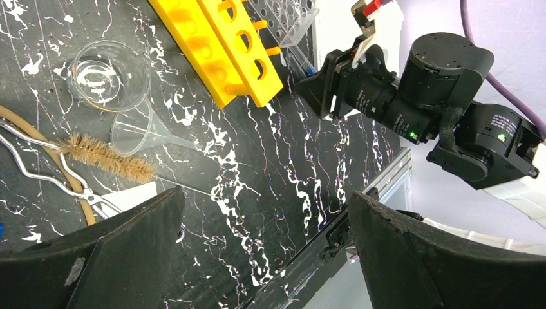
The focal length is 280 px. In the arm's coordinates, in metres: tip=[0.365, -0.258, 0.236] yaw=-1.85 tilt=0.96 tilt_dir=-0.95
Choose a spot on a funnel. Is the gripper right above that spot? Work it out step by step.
Funnel: at (135, 123)
Going straight down, the gripper lands at: (137, 147)
Offset right in the image: about 0.002 m
Offset up in the image: about 0.026 m
Image right, in the arm's axes = (cos(yaw), sin(yaw)) = (cos(-1.85), sin(-1.85)) = (-0.276, -0.961)
Image up, in the arm's axes = (-sin(yaw), cos(yaw)) = (0.961, -0.276)
Move = offset right * image right + offset up * image up = 0.002 * (-0.276, -0.961) + 0.026 * (0.961, -0.276) = (0.024, -0.009) m
Target = tip + move = (0.365, -0.258) + (0.024, -0.009) = (0.389, -0.267) m
Length of the move = sqrt(0.024^2 + (-0.009)^2) = 0.026 m
Lined up (within 0.02 m)? 0.026 >= 0.02, so no
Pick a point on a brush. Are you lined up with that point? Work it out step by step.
Brush: at (82, 147)
Going straight down, the gripper lands at: (137, 147)
Offset right in the image: about -0.052 m
Offset up in the image: about 0.006 m
Image right, in the arm's axes = (cos(yaw), sin(yaw)) = (cos(-1.85), sin(-1.85)) = (-0.276, -0.961)
Image up, in the arm's axes = (-sin(yaw), cos(yaw)) = (0.961, -0.276)
Move = offset right * image right + offset up * image up = -0.052 * (-0.276, -0.961) + 0.006 * (0.961, -0.276) = (0.020, 0.048) m
Target = tip + move = (0.365, -0.258) + (0.020, 0.048) = (0.385, -0.210) m
Length of the move = sqrt(0.020^2 + 0.048^2) = 0.052 m
Lined up (within 0.02 m)? 0.052 >= 0.02, so no
